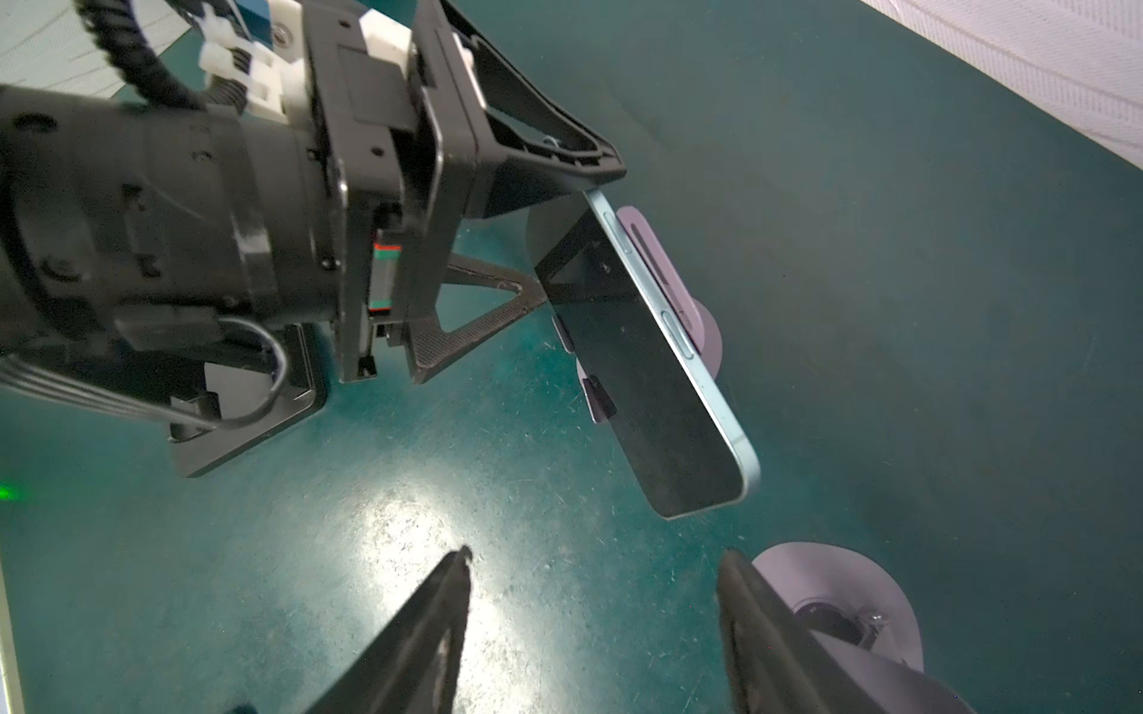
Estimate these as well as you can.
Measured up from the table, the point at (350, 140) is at 17.6cm.
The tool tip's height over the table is 13.7cm.
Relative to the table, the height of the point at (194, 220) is 17.7cm.
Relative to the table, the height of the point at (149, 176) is 18.4cm.
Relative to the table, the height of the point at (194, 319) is 16.7cm.
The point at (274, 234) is 16.7cm above the table.
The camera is 24.0cm above the table.
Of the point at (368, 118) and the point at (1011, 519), the point at (368, 118) is higher.
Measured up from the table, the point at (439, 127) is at 17.4cm.
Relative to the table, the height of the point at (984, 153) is 0.0cm.
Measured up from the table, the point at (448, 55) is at 16.9cm.
